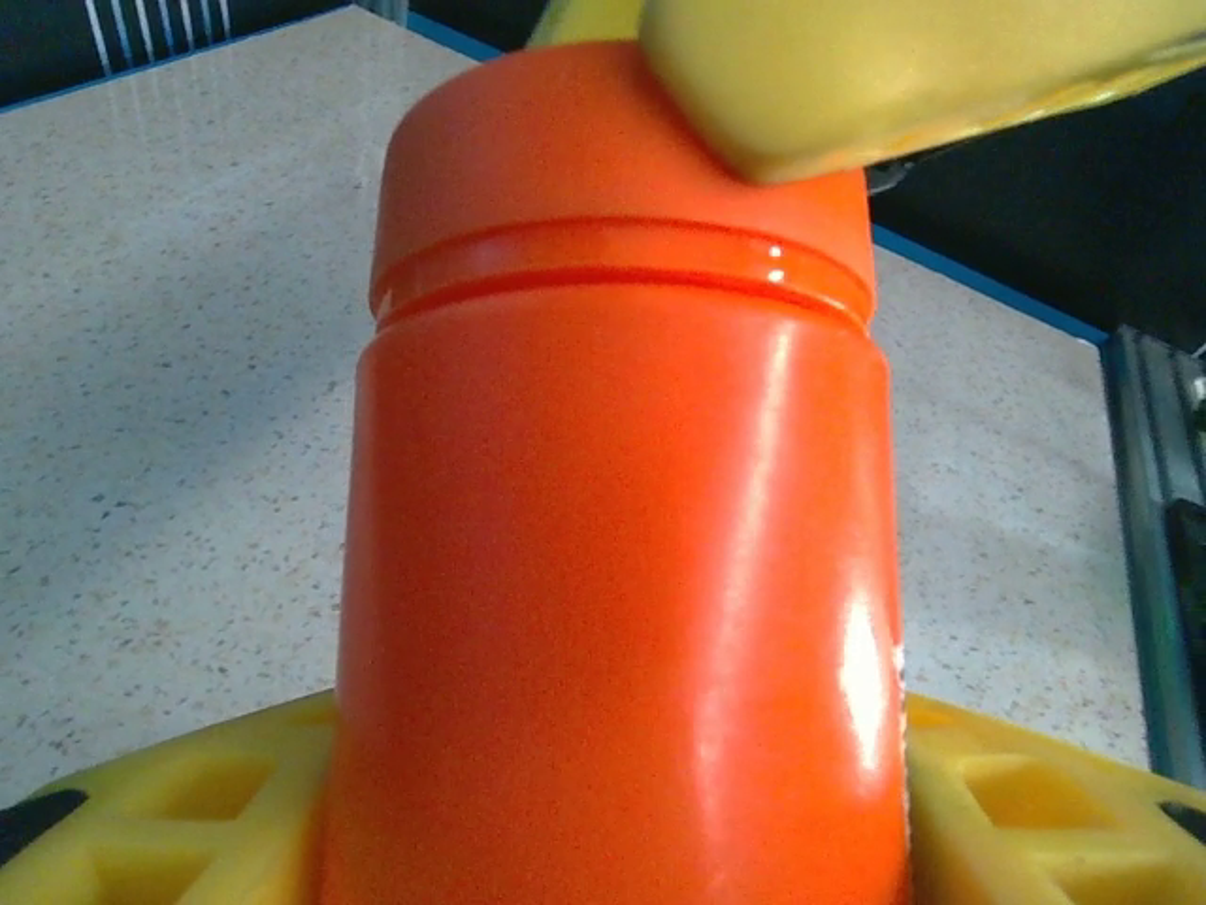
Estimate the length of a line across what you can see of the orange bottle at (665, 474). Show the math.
Actual size ~ 4.7 cm
Edges: (353, 474), (890, 474)
Size in the image = 890 - 353 = 537 px
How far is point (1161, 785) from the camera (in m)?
0.062
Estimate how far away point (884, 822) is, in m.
0.057
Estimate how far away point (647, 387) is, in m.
0.053
